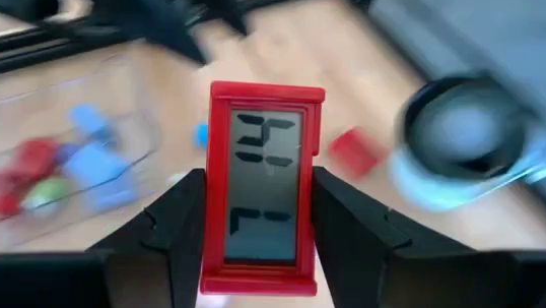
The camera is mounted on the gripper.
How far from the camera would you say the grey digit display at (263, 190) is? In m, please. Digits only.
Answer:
0.098
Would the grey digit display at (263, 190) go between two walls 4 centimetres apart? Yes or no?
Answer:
Yes
